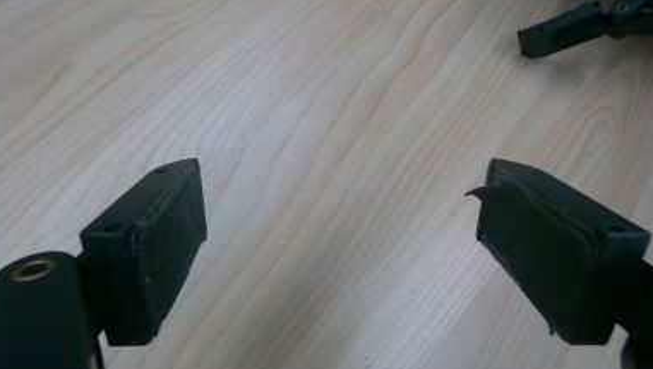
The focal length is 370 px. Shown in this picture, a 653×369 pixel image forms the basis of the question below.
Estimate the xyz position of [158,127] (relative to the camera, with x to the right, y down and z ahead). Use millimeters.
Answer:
(-82, -28, 179)

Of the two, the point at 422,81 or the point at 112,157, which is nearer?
the point at 112,157

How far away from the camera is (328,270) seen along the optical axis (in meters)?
0.164

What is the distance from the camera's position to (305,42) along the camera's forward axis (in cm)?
21.5

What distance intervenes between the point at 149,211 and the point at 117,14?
18.0 centimetres

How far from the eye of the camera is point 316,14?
0.739 feet

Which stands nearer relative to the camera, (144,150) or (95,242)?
(95,242)

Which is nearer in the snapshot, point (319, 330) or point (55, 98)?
point (319, 330)

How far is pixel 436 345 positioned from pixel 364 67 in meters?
0.149

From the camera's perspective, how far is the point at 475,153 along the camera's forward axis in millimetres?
203

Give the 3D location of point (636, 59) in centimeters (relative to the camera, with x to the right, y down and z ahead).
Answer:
(21.0, -8.5, 25.7)

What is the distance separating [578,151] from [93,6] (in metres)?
0.286

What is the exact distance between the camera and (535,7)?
262 mm

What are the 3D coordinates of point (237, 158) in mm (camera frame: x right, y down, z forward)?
(-43, -12, 179)

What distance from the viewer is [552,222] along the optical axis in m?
0.077

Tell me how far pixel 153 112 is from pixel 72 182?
4.9cm

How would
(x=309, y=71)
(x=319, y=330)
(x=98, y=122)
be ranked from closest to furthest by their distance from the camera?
(x=319, y=330) < (x=98, y=122) < (x=309, y=71)

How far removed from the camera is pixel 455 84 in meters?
0.221

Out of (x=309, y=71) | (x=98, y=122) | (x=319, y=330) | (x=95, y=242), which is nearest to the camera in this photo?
(x=95, y=242)

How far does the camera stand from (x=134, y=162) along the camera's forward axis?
0.558 ft

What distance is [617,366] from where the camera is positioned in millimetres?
168

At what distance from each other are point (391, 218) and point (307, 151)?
5.3 cm

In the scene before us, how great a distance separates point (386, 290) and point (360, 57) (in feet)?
0.433
